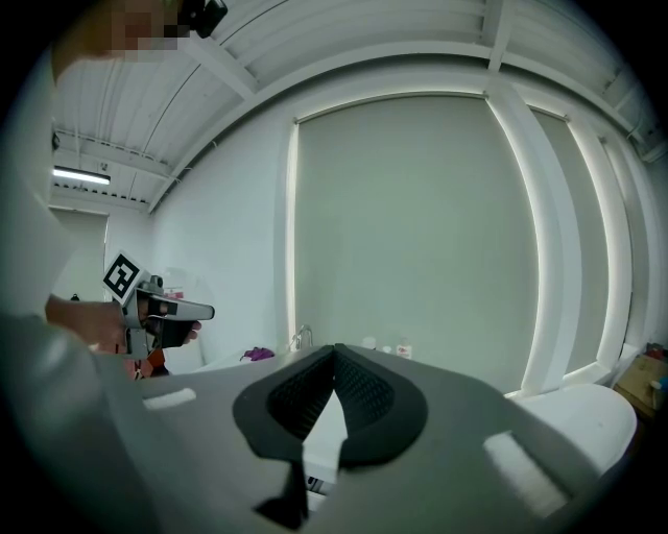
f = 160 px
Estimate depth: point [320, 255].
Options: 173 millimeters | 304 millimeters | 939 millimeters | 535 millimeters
939 millimeters
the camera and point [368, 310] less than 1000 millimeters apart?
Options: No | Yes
Yes
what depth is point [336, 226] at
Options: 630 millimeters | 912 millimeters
912 millimeters
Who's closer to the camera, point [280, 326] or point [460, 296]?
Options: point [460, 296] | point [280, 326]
point [460, 296]
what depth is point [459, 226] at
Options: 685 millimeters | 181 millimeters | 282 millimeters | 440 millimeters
685 millimeters
